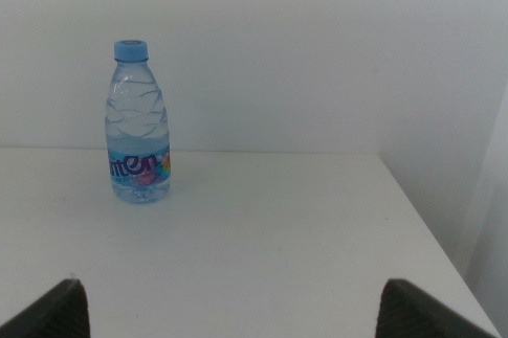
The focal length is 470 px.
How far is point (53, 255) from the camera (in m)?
0.434
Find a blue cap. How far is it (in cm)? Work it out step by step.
Pixel: (130, 48)
Opposite edges: (114, 51), (147, 51)
Size in the image = 147 - 114 = 33 px
True size ≈ 3.2 cm
Distance = focal length × true size / size in the image = 470 × 3.2 / 33 = 45.6 cm
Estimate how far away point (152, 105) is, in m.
0.482
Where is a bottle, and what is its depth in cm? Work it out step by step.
Pixel: (137, 130)
Opposite edges: (128, 40), (143, 202)
Size in the image = √((143 - 128)² + (202 - 40)²) = 163 px
True size ≈ 16.9 cm
Distance = focal length × true size / size in the image = 470 × 16.9 / 163 = 48.7 cm
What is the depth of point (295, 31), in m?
0.576
